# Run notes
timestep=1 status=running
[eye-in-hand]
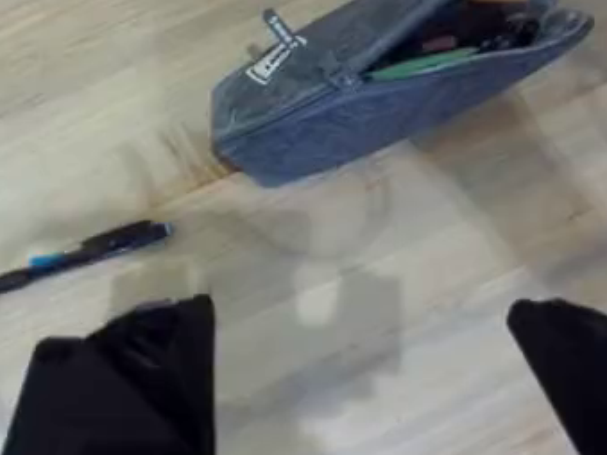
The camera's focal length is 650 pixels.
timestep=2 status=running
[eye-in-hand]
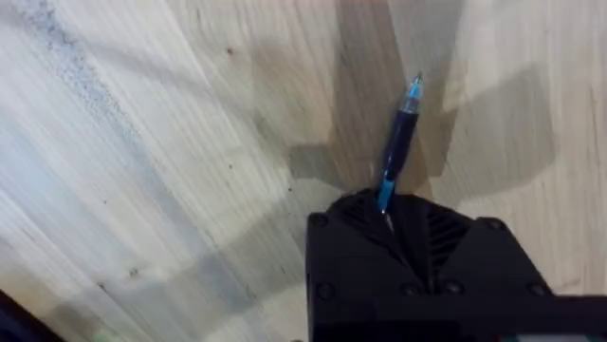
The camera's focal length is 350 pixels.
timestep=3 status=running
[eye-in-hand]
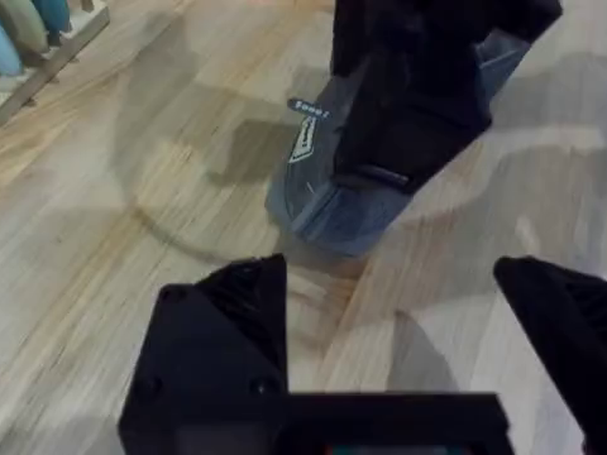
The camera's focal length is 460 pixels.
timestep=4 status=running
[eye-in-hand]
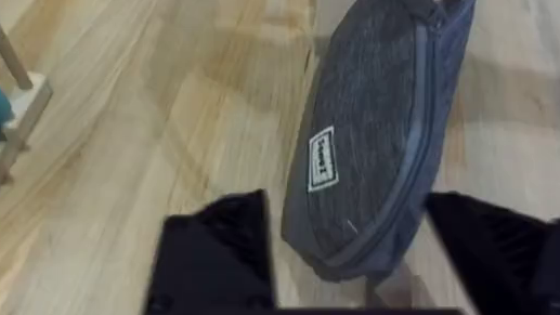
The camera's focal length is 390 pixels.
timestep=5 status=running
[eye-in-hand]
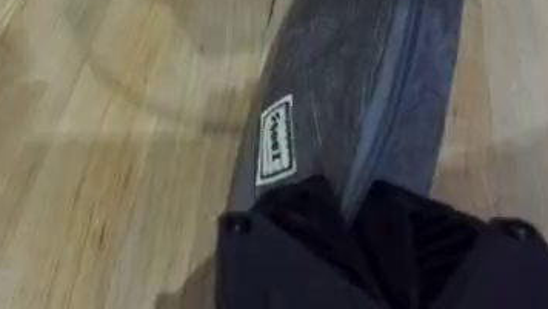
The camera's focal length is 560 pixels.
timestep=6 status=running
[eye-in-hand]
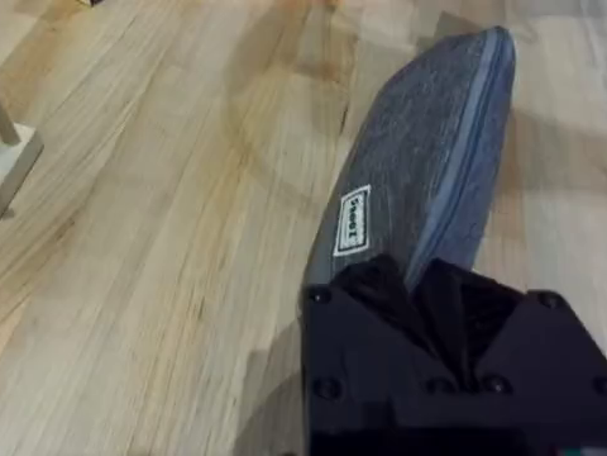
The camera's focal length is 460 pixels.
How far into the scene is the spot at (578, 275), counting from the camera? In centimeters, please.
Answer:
30.4
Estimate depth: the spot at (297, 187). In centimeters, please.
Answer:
29.4
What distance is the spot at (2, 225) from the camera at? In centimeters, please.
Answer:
24.2
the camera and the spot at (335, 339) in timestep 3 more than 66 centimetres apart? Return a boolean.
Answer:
False
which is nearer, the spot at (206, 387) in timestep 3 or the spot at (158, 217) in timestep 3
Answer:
spot at (206, 387) in timestep 3
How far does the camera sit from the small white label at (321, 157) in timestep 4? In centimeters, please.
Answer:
23.3
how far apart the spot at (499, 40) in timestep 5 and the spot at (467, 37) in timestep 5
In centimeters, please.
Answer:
2.2
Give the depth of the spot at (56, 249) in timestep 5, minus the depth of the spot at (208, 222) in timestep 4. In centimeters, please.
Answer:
7.4
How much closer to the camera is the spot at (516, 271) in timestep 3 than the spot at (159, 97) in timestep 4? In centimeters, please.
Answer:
12.2
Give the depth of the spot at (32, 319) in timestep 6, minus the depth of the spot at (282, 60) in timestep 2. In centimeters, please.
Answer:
5.3
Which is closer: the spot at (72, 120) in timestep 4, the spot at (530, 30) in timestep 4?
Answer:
spot at (72, 120) in timestep 4
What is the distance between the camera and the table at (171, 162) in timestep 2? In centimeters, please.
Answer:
19.3
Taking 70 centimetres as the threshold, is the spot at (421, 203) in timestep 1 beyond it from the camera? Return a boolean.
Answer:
False
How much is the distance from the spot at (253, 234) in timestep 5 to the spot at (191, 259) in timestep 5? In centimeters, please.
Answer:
11.3
